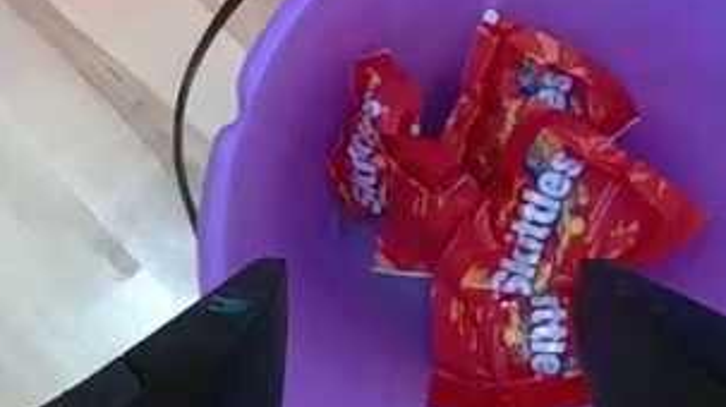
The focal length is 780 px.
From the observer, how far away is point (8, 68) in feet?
1.02

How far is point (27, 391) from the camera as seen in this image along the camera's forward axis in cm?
31.5

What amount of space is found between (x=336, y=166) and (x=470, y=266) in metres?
0.06

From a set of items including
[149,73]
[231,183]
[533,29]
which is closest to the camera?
[231,183]

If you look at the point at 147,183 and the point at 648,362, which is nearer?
the point at 648,362

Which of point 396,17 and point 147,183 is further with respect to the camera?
point 147,183

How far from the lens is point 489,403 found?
0.949ft

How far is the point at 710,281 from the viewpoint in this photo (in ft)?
0.85

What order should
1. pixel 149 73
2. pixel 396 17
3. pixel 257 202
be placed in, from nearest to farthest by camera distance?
pixel 257 202 → pixel 396 17 → pixel 149 73

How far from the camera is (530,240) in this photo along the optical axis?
27.1 cm

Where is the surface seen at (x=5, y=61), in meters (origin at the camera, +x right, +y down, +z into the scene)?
(-0.142, -0.057, 0.309)

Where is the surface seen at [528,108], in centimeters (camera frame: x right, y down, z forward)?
(5.9, -3.4, 27.5)

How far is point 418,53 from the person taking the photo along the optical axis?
281mm

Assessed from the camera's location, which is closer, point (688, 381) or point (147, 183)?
point (688, 381)

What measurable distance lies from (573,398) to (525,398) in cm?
1.7

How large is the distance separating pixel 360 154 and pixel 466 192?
4.0 cm

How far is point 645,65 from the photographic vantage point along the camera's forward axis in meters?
0.25

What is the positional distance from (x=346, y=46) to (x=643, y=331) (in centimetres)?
16.6

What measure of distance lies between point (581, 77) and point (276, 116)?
0.13 metres

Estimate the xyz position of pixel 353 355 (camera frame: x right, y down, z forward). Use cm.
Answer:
(-0.3, 5.3, 27.9)

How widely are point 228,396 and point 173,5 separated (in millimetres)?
263

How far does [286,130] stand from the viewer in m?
0.23

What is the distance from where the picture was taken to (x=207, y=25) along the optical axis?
311 millimetres
